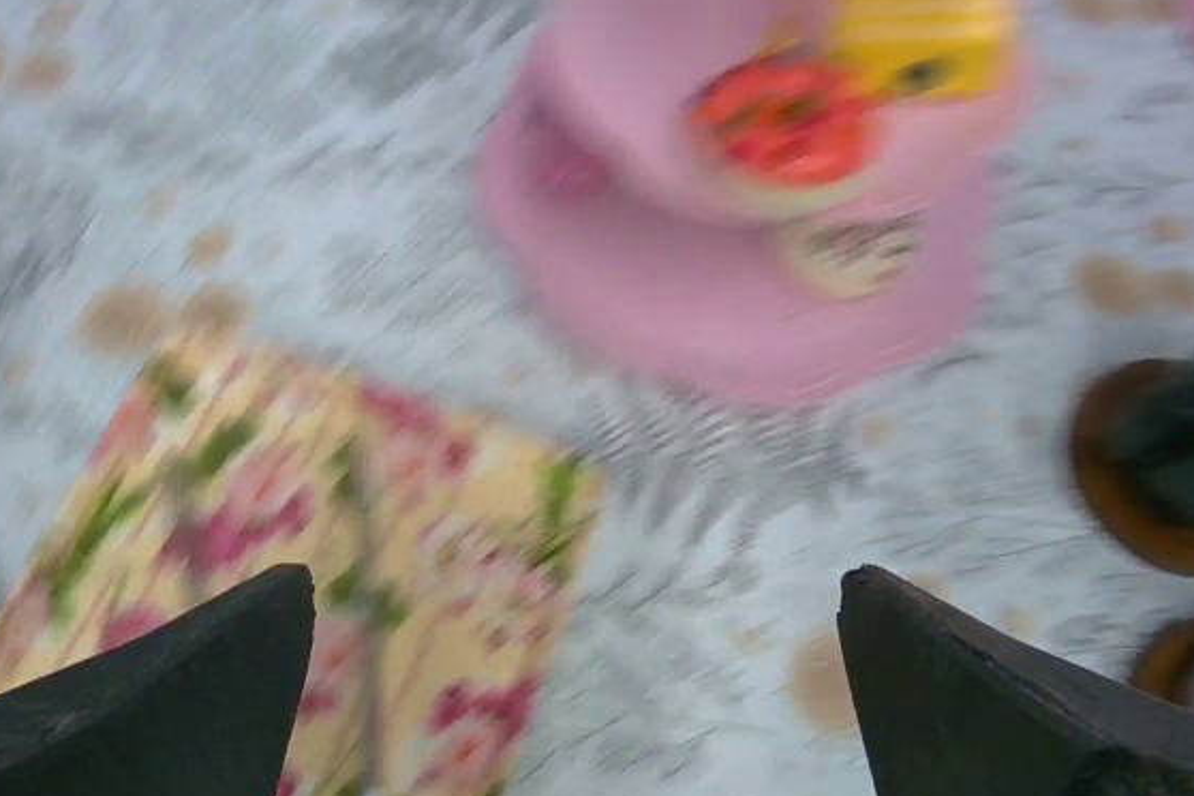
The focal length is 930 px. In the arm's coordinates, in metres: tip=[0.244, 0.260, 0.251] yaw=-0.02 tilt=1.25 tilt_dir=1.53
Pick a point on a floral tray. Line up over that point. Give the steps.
Floral tray: at (247, 433)
Going straight down, the gripper lands at: (542, 742)
Error right in the image ≈ -0.134 m
Error up in the image ≈ 0.132 m
Image right, in the arm's axes = (cos(yaw), sin(yaw)) = (cos(-0.02), sin(-0.02)) = (1.000, -0.020)
Image up, in the arm's axes = (-sin(yaw), cos(yaw)) = (0.020, 1.000)
Move = error right × image right + error up × image up = -0.134 × (1.000, -0.020) + 0.132 × (0.020, 1.000) = (-0.131, 0.135) m
Goal = tip + move = (0.244, 0.260) + (-0.131, 0.135) = (0.113, 0.395) m
Length of the move = √((-0.131)² + 0.135²) = 0.188 m
Lined up already (within 0.02 m)? 0.188 ≥ 0.02, so no
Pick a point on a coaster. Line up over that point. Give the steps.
Coaster: at (1186, 550)
Going straight down, the gripper lands at: (542, 742)
Error right in the image ≈ 0.293 m
Error up in the image ≈ 0.085 m
Image right, in the arm's axes = (cos(yaw), sin(yaw)) = (cos(-0.02), sin(-0.02)) = (1.000, -0.020)
Image up, in the arm's axes = (-sin(yaw), cos(yaw)) = (0.020, 1.000)
Move = error right × image right + error up × image up = 0.293 × (1.000, -0.020) + 0.085 × (0.020, 1.000) = (0.295, 0.079) m
Goal = tip + move = (0.244, 0.260) + (0.295, 0.079) = (0.539, 0.339) m
Length of the move = √(0.295² + 0.079²) = 0.305 m
Lined up already (within 0.02 m)? 0.305 ≥ 0.02, so no
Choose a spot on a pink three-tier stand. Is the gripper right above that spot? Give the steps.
Pink three-tier stand: at (655, 272)
Going straight down, the gripper lands at: (542, 742)
Error right in the image ≈ 0.054 m
Error up in the image ≈ 0.224 m
Image right, in the arm's axes = (cos(yaw), sin(yaw)) = (cos(-0.02), sin(-0.02)) = (1.000, -0.020)
Image up, in the arm's axes = (-sin(yaw), cos(yaw)) = (0.020, 1.000)
Move = error right × image right + error up × image up = 0.054 × (1.000, -0.020) + 0.224 × (0.020, 1.000) = (0.058, 0.223) m
Goal = tip + move = (0.244, 0.260) + (0.058, 0.223) = (0.302, 0.483) m
Length of the move = √(0.058² + 0.223²) = 0.230 m
Lined up (within 0.02 m)? 0.230 ≥ 0.02, so no
